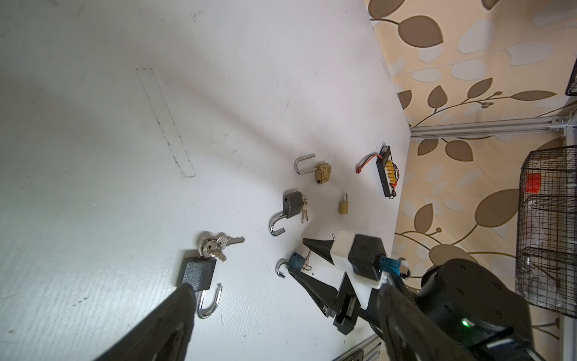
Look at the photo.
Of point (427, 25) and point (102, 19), point (427, 25) is higher.
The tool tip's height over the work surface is 139 mm.
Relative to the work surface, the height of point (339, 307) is 93 mm.
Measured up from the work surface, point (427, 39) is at 89 mm.
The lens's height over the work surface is 199 mm.
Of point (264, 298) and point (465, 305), point (264, 298) is lower.
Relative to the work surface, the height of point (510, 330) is 231 mm.
